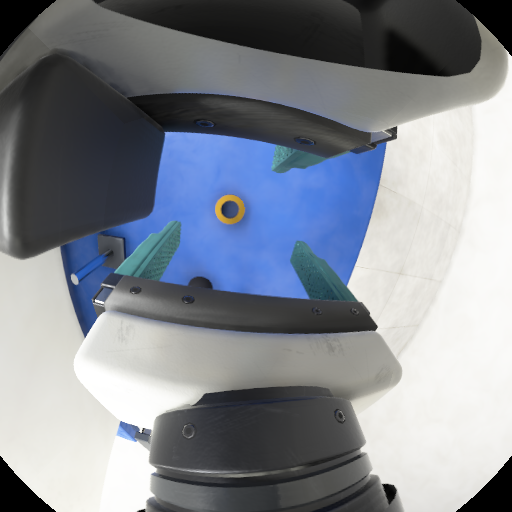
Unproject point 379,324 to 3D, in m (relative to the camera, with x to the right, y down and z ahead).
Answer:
(1.195, 0.663, 1.552)

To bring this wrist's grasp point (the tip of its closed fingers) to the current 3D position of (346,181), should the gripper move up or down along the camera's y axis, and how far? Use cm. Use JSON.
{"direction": "up", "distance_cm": 10.8}

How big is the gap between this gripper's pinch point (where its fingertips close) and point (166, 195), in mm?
160

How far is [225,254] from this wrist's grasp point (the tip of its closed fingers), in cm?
12.5

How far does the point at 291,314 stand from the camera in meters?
0.07

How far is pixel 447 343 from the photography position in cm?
122.2

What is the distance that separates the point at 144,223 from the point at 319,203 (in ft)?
0.91

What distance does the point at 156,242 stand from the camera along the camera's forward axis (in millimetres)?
120

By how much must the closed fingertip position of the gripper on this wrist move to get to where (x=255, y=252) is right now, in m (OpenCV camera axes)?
(0.016, 0.008, 0.124)

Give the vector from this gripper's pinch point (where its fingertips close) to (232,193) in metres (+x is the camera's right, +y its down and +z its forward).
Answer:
(-0.017, -0.077, 0.088)

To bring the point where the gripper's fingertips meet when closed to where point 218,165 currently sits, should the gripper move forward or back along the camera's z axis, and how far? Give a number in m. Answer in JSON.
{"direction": "forward", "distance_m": 0.071}

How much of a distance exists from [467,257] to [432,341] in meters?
1.01

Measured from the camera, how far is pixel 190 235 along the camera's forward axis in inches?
11.36

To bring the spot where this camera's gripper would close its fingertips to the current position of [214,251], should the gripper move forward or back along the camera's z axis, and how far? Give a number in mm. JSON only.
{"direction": "forward", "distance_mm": 117}

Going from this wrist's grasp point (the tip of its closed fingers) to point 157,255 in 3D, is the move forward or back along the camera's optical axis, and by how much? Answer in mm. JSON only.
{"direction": "back", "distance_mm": 71}

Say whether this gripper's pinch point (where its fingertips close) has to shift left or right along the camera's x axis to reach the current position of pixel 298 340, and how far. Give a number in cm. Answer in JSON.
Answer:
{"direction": "right", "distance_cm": 3.1}

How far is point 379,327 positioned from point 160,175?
2064 millimetres

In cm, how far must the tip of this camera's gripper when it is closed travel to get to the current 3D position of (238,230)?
11.2

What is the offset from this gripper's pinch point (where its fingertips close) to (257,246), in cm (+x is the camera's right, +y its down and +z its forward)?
(1.9, -0.2, 12.1)

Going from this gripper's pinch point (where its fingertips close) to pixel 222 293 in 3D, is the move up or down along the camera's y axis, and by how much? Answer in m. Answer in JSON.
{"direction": "down", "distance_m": 0.028}
